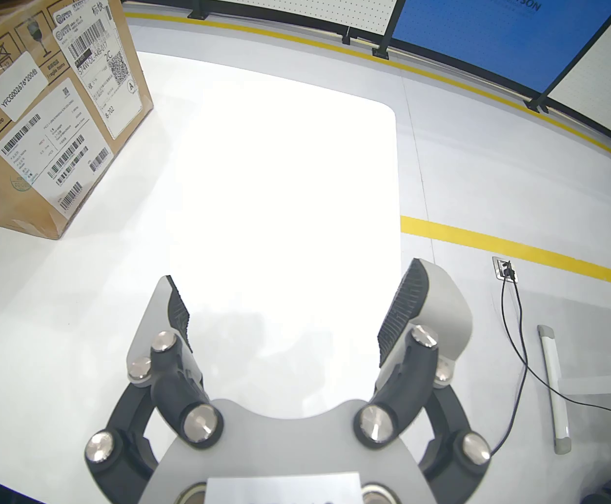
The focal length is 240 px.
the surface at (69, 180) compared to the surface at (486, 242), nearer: the surface at (69, 180)
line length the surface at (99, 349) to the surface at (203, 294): 3.7in
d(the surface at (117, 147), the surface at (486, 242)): 53.8in
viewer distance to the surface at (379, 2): 60.0in
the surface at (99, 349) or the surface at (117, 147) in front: the surface at (99, 349)
